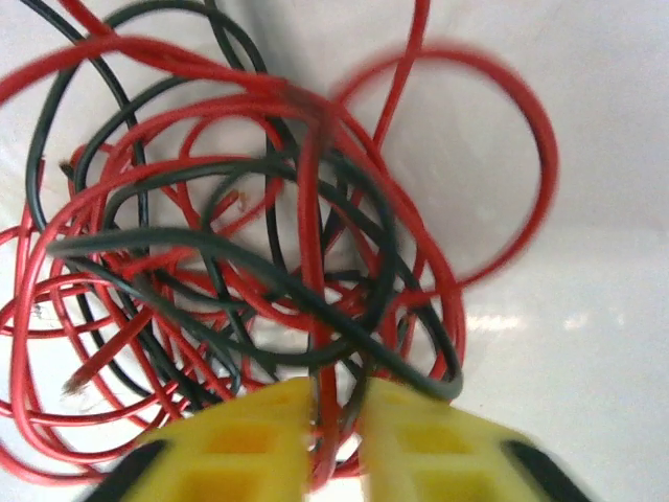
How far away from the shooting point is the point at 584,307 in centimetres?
12.0

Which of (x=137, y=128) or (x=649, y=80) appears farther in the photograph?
(x=137, y=128)

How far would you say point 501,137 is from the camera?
11.1cm

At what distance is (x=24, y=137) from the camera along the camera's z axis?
15.1cm

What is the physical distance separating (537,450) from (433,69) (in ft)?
0.303

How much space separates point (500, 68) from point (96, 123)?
130 mm

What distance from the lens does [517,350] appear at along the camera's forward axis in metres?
0.129

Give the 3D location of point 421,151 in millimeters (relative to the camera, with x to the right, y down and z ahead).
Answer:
(25, -29, 117)

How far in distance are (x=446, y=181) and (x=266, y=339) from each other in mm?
84

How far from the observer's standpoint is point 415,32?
0.354 ft

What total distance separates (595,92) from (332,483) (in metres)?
0.164

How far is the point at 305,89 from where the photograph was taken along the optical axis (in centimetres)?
11.9

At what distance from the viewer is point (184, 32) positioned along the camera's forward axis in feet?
0.405

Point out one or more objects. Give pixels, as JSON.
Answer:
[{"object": "cables", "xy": [261, 209]}]

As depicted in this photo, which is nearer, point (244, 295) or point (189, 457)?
point (189, 457)

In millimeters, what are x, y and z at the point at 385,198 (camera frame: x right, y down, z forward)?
(13, -14, 105)

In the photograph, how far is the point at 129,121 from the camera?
130 mm
